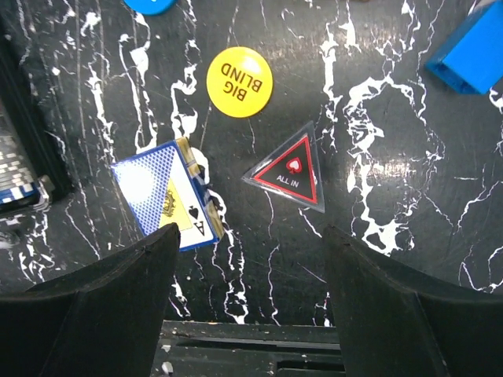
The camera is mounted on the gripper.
Input: Is the yellow big blind button located at 240,75's width under 91 mm?
Output: Yes.
Input: Quick one: depth of the yellow big blind button located at 240,75? Reply in plain English.
Output: From the viewpoint of this photo, the yellow big blind button located at 240,75 is 226 mm away.
Input: Now find how far the all-in triangle located at 288,172 is from the yellow big blind button located at 240,75. Reply in plain English.
Output: The vector from the yellow big blind button located at 240,75 to the all-in triangle located at 288,172 has a length of 81 mm.
